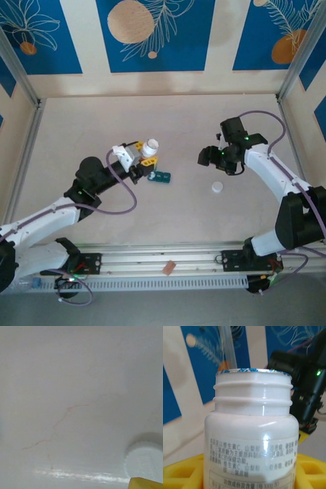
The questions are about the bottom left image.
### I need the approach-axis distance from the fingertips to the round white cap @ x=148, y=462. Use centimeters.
about 6.8 centimeters

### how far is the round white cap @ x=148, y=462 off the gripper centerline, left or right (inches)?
right: 3.2 inches

